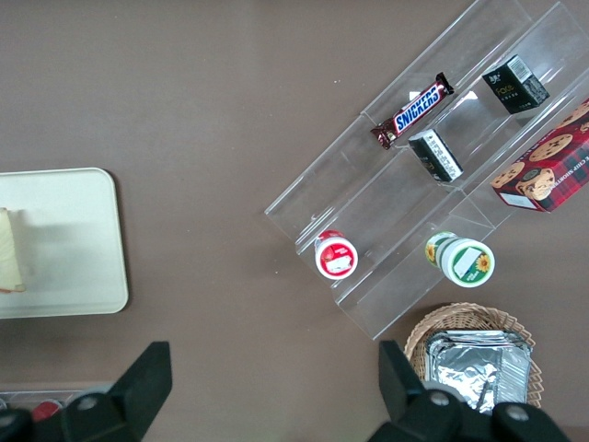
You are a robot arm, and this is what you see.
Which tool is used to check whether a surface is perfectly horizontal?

A spirit level

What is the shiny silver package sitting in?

A round wicker basket

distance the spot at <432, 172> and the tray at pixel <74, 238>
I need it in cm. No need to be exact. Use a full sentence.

distance from the spot at <432, 172> to the tray at pixel <74, 238> is roughly 59 cm

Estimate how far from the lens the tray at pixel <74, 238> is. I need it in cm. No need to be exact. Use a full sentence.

The estimated depth of the tray at pixel <74, 238> from the camera is 63 cm.

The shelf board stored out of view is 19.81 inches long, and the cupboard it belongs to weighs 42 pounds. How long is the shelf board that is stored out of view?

19.81 inches

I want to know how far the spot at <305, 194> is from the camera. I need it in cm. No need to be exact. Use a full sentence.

Looking through the camera, the spot at <305, 194> is about 62 cm away.

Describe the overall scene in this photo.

A brown surface is seen from above, with a pale tray at the left and a clear divided organizer at the right holding small packaged items and tubs. A woven basket with a shiny silver package sits at the lower right. Black gripper parts show along the bottom edge.

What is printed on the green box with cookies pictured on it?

The box with cookies pictured on it is red and dark checked, not green.

